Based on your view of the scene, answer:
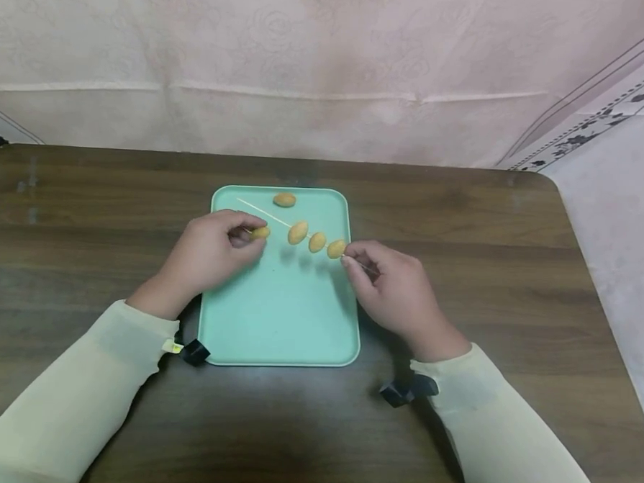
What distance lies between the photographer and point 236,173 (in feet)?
1.913

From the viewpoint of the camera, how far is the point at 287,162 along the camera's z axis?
616 mm

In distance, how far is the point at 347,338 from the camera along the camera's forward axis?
1.580 feet

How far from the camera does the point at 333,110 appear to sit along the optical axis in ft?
1.615

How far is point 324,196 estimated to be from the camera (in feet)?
1.873

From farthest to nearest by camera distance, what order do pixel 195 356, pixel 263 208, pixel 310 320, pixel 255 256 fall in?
pixel 263 208, pixel 310 320, pixel 255 256, pixel 195 356

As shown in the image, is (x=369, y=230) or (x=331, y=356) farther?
(x=369, y=230)

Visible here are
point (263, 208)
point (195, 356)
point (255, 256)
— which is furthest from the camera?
point (263, 208)

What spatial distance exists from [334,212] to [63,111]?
0.440m

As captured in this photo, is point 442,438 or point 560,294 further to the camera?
point 560,294

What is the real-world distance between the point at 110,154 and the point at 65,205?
0.415 feet

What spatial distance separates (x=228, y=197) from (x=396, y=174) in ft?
1.026

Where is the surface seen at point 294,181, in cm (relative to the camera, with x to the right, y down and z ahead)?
(-4.9, -11.6, 59.6)

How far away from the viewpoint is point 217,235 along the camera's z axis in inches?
15.47

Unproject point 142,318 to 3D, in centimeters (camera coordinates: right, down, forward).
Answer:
(-19.3, 9.2, 34.6)

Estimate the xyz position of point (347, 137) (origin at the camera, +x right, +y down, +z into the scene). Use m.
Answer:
(0.040, -0.185, 0.561)

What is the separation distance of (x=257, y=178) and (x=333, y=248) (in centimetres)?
23.4

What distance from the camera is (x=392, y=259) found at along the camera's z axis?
1.365 ft

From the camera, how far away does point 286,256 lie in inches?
20.77

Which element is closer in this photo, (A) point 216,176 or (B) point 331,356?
(B) point 331,356

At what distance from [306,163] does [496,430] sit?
1.616 ft

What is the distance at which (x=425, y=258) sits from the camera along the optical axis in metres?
0.569

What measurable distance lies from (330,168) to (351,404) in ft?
1.390
